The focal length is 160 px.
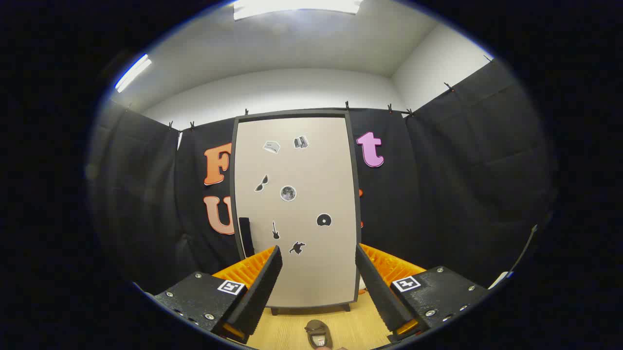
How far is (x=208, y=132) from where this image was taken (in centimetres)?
106.5

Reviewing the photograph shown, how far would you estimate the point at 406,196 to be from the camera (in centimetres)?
112.7

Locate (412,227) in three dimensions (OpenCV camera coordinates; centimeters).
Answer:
(78.7, 43.1, 108.6)

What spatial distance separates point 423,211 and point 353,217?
37.75 inches

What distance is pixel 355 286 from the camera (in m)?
0.45

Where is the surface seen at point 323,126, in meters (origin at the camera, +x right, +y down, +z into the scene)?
(0.026, -0.207, 0.491)

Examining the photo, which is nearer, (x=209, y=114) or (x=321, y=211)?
(x=321, y=211)

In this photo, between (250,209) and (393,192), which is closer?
(250,209)

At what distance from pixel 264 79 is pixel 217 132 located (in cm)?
96.6

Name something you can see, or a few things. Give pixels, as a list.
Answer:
- pale wood floor (360, 325)

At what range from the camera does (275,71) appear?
1.44 m

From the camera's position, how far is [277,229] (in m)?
0.45

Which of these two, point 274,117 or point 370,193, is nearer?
point 274,117

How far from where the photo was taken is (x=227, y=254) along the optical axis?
92.6cm

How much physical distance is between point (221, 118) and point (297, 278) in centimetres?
160.0

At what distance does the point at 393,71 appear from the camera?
4.690 feet

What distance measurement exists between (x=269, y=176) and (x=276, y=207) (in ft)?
0.36

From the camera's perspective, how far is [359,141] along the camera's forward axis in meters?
1.18
